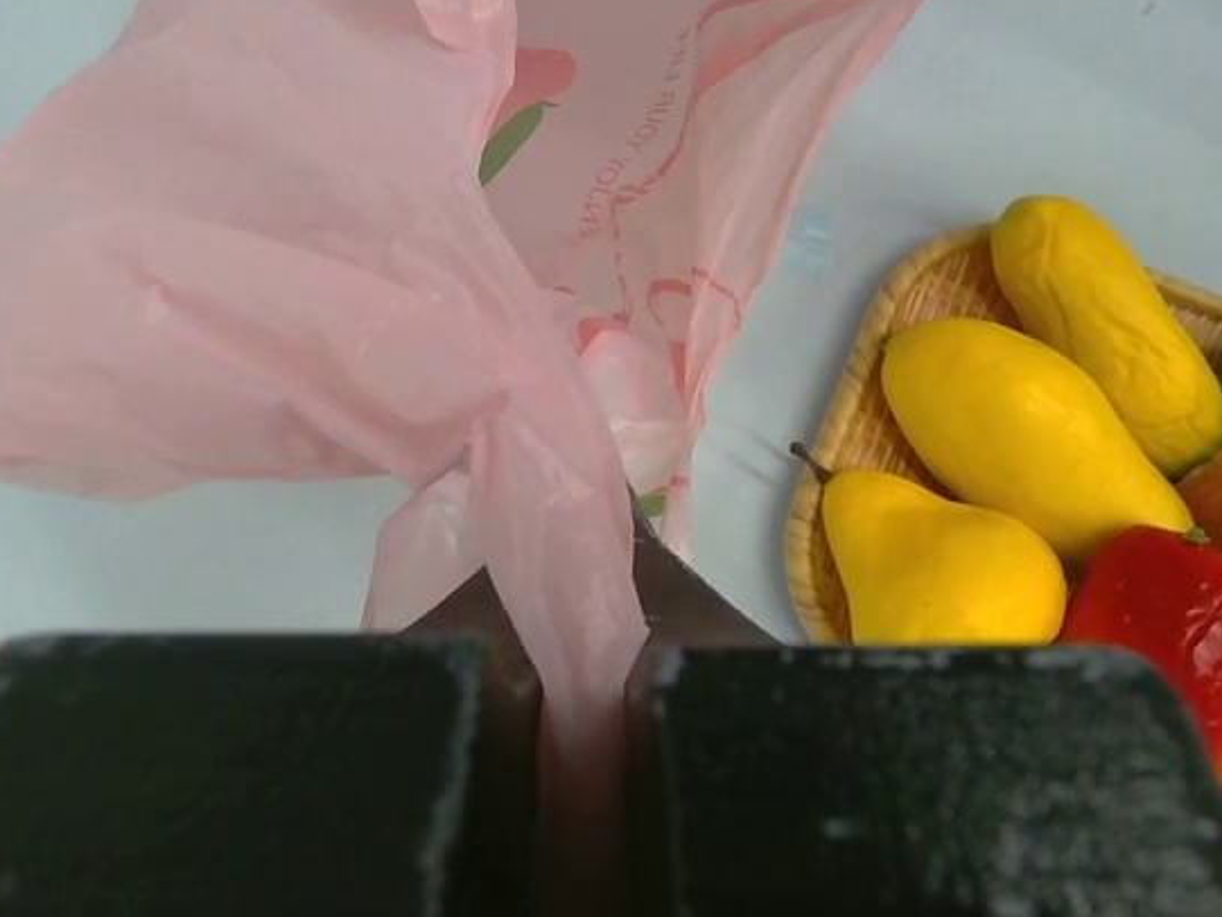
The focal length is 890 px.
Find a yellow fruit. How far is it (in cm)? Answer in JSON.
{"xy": [1078, 290], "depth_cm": 31.4}
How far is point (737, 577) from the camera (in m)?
0.352
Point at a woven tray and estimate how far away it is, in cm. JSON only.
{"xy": [947, 278], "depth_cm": 35.5}
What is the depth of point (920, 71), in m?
0.395
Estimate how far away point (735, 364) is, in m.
0.370
